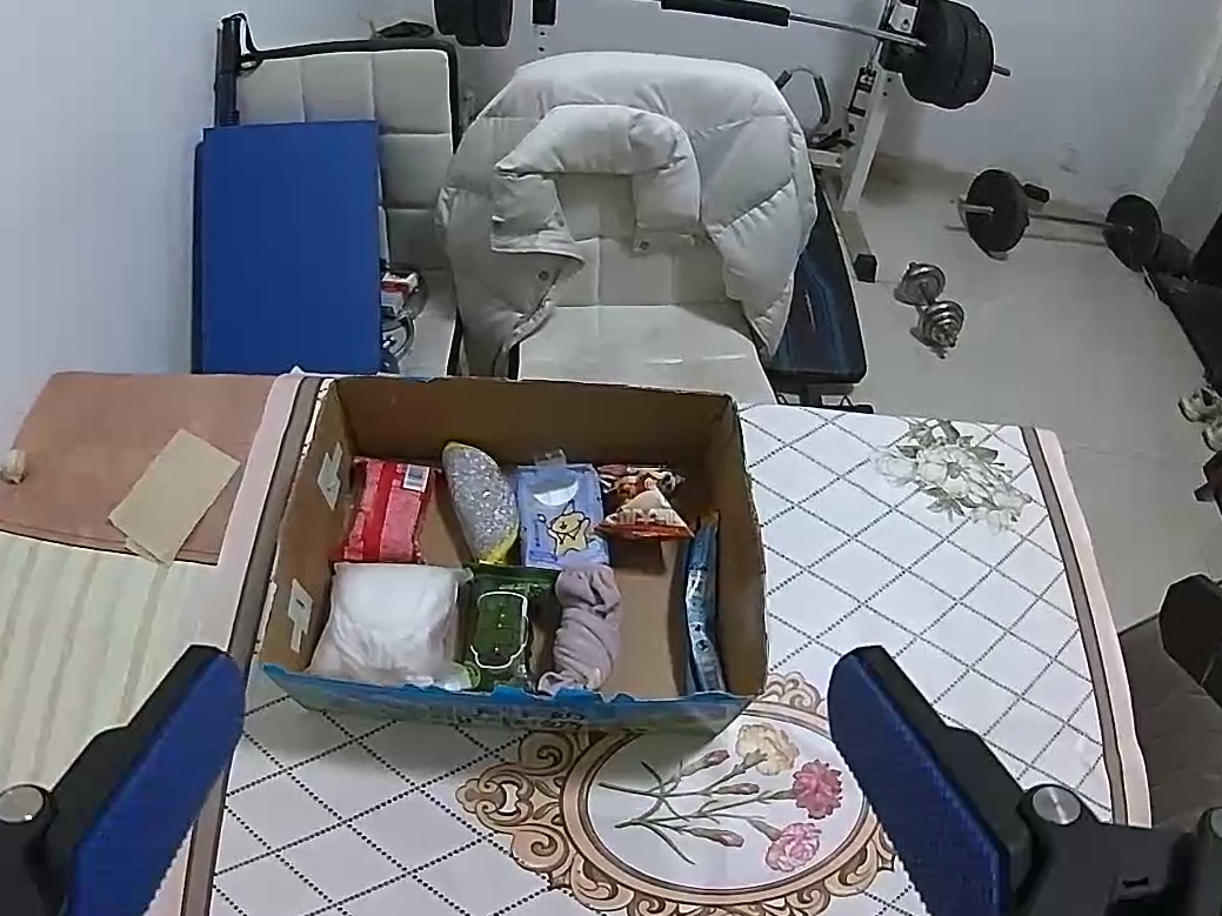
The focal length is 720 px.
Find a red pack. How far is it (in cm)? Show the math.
Location: (387, 510)
Edge pixels: (354, 509), (424, 521)
Span in pixels = √((424 - 354)² + (521 - 509)²) = 71 px
True span ≈ 5.9 cm
Distance = focal length · true span / span in pixels = 720 · 5.9 / 71 = 59.8 cm
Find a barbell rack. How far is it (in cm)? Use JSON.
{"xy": [716, 8], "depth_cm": 156.4}
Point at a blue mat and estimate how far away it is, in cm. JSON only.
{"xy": [287, 243], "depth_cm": 103.8}
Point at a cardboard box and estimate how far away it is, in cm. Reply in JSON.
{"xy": [746, 514], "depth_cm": 51.7}
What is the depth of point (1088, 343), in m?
1.821
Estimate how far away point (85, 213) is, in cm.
74.0
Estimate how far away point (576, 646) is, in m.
0.507
